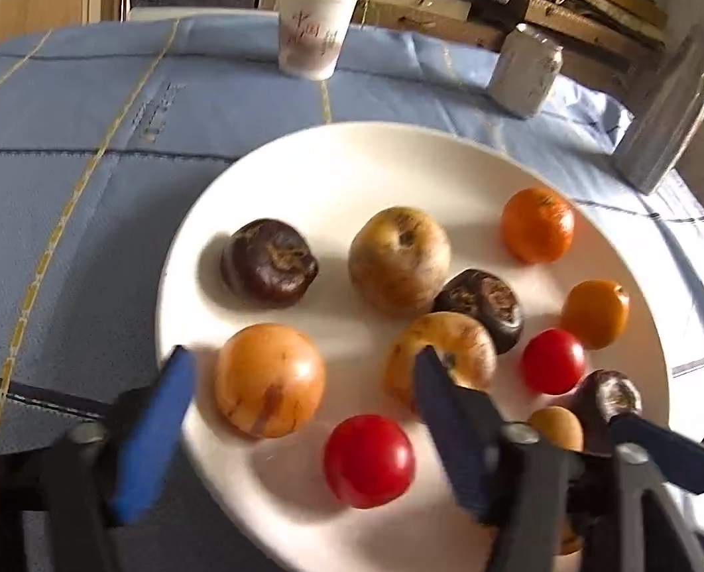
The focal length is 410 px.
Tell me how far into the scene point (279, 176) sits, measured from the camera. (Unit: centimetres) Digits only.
19.8

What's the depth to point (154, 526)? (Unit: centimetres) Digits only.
11.8

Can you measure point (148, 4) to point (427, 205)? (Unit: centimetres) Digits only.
116.0

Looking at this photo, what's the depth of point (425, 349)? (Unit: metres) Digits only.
0.116

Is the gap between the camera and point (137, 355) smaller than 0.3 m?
Yes.

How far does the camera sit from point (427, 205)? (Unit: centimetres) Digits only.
24.1

